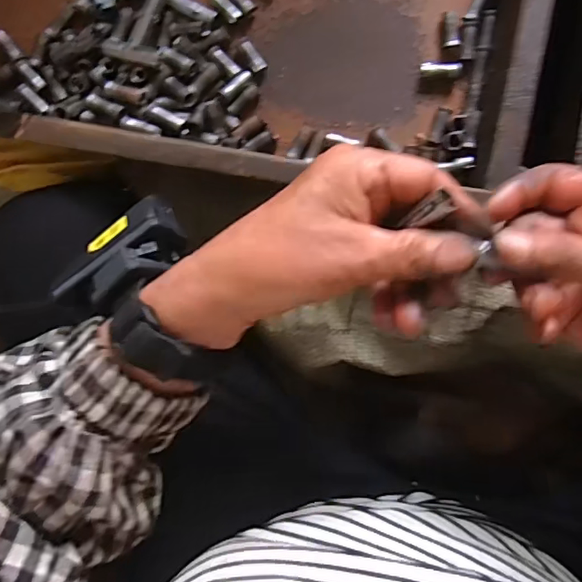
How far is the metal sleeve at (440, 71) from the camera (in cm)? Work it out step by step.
Edges: (418, 70), (462, 71)
True size ≈ 3.0 cm
Size in the image = sqrt((462 - 418)^2 + (71 - 70)^2) = 44 px
Focal length ≈ 520 px
Distance = focal length * true size / size in the image = 520 * 3.0 / 44 = 35.5 cm
